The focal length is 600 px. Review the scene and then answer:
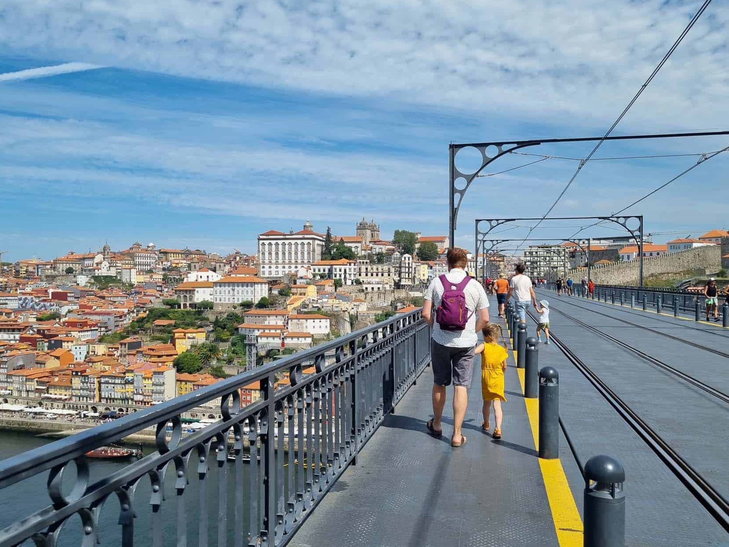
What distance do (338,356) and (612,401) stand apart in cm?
449

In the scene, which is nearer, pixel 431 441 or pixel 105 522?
pixel 105 522

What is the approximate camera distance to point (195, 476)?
2460 mm

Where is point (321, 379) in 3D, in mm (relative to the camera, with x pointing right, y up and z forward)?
(-299, -733, 4079)

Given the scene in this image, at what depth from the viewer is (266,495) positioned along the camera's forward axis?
319 cm

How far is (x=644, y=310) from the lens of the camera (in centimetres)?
2911

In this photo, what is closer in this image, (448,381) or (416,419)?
(448,381)

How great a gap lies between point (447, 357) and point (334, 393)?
1.42m

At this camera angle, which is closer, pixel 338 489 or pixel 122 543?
pixel 122 543

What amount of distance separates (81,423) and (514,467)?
52.9 meters

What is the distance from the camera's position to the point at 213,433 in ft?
8.11

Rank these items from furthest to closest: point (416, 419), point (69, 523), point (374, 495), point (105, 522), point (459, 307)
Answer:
point (416, 419) > point (459, 307) > point (374, 495) > point (105, 522) > point (69, 523)

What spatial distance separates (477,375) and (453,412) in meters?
3.77

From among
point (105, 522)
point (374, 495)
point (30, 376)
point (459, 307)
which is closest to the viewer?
point (105, 522)

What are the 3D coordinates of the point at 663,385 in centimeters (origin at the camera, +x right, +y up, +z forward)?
(430, -161, 863)

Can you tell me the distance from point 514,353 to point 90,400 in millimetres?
57694

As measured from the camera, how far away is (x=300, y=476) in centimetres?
364

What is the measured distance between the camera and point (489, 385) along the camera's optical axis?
5.75 metres

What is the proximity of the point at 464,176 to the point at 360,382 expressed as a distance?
389 inches

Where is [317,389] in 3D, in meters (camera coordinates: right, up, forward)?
(-0.32, -0.78, 3.98)

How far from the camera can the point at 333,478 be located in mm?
4363

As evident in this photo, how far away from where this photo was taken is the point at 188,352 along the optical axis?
75.7 metres

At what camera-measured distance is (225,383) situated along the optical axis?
8.28 feet
